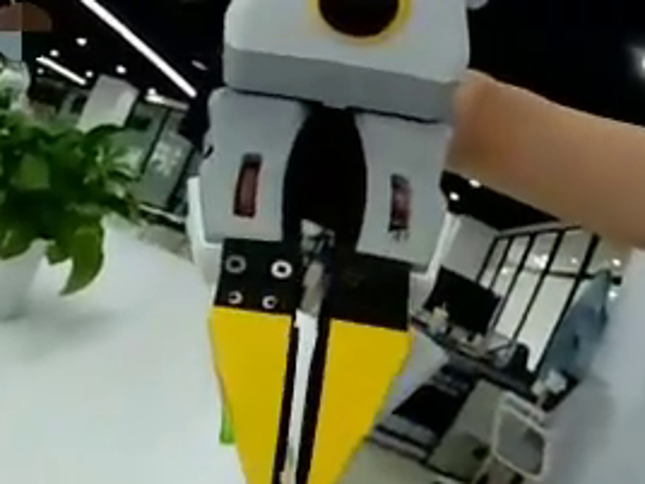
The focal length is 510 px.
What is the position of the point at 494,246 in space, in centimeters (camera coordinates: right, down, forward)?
(195.1, 0.6, 554.8)

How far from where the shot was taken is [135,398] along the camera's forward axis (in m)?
0.555

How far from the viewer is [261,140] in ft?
0.513

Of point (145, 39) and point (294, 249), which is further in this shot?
point (145, 39)

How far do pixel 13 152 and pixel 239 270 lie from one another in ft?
1.847

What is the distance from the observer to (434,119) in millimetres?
166

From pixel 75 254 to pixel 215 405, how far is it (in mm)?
277

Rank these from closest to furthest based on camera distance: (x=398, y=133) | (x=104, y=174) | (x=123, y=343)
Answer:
(x=398, y=133) → (x=104, y=174) → (x=123, y=343)

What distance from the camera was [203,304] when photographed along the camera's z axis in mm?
1232

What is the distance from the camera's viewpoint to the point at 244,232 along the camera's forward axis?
5.32 inches

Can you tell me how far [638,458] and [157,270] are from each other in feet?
6.609

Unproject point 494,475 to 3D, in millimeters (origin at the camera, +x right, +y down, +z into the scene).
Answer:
(1051, 1340, 2655)

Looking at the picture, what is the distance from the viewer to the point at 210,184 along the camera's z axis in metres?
0.144

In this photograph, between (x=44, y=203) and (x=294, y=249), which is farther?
(x=44, y=203)

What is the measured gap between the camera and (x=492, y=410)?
2701 millimetres

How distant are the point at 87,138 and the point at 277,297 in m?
0.575

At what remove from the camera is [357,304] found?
0.409ft

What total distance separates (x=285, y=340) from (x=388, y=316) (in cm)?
2.6

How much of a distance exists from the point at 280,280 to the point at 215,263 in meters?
0.020

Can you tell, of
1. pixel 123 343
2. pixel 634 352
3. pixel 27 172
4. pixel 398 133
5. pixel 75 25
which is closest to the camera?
pixel 398 133

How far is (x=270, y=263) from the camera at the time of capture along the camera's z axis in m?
0.130

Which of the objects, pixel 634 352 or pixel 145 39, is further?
pixel 145 39

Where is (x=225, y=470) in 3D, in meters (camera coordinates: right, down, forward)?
(-0.102, 0.238, 0.485)
